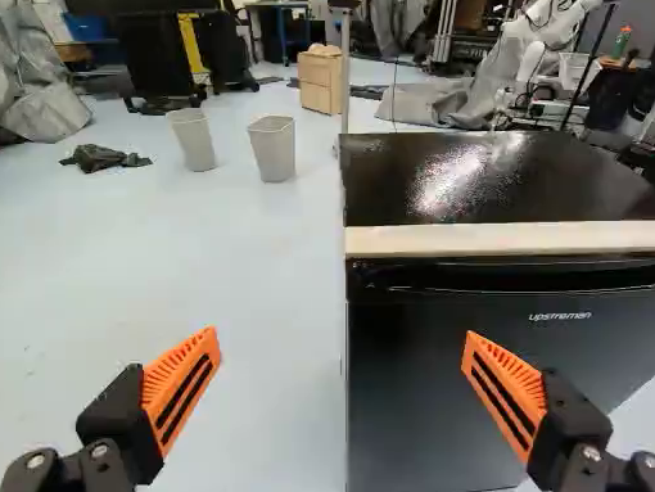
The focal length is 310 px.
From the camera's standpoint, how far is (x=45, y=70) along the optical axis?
11.343ft

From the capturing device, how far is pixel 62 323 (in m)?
1.333

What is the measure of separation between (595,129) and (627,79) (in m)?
0.341

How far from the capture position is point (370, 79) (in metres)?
5.275

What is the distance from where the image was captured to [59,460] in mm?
102

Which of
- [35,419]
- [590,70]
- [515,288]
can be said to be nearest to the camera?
[515,288]

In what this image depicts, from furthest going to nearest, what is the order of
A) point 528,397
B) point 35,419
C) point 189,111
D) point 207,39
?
point 207,39, point 189,111, point 35,419, point 528,397

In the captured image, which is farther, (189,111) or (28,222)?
(189,111)

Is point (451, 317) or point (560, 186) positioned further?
point (560, 186)

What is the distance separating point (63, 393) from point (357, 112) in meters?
3.753

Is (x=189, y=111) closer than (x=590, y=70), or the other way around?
(x=590, y=70)

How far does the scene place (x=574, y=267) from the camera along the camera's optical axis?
307mm

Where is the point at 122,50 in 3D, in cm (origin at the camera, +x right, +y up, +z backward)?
(-234.9, 223.3, -379.6)

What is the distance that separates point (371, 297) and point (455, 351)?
0.483 ft

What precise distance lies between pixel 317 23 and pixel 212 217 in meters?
6.240

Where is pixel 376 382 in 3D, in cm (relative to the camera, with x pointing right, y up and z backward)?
(7.0, -19.3, -41.5)

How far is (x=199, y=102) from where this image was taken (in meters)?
4.382

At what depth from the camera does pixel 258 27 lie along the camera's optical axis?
6.513 metres

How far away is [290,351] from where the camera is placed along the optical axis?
1162mm

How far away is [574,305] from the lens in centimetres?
31.6

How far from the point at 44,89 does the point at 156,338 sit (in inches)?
151.56

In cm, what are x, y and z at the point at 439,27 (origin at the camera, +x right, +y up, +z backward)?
(177.9, 342.6, -497.7)

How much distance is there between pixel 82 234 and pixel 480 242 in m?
2.259
